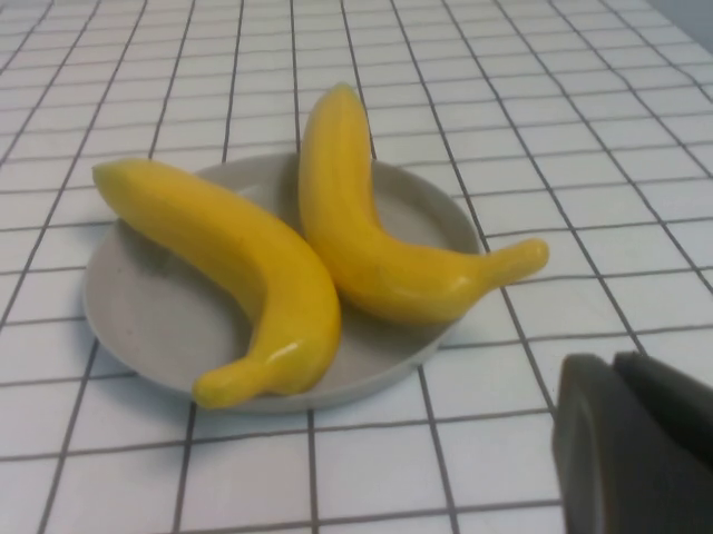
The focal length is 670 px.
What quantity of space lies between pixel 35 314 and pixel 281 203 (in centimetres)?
14.3

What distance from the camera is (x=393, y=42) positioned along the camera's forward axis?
581 mm

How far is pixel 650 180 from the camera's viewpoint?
0.405 meters

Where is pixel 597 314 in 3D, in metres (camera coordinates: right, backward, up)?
(0.114, -0.320, -0.015)

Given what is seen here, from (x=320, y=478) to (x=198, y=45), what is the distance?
457 millimetres

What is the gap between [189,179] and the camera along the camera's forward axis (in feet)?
1.121

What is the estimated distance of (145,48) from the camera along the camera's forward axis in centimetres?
59.4

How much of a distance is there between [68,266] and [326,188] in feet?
0.483

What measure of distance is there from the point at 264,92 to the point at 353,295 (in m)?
0.271

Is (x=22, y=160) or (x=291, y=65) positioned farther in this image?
(x=291, y=65)

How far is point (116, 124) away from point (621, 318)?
36.5cm

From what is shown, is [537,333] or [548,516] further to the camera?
[537,333]

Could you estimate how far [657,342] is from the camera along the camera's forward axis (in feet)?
1.002

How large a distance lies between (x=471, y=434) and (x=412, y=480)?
0.105ft

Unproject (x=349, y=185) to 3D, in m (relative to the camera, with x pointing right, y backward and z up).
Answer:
(-0.003, -0.335, 0.048)

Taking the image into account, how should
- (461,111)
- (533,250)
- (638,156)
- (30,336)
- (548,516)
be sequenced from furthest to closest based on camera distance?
(461,111) → (638,156) → (30,336) → (533,250) → (548,516)

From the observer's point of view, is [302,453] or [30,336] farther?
[30,336]

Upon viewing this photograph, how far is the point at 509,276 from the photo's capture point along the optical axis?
282 millimetres

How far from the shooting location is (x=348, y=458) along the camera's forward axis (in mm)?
263

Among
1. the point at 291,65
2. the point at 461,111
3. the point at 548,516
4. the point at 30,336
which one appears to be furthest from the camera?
the point at 291,65

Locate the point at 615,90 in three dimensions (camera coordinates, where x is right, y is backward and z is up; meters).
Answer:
(0.190, -0.496, 0.139)

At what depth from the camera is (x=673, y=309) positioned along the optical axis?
321mm

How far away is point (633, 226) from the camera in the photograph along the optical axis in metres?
0.371
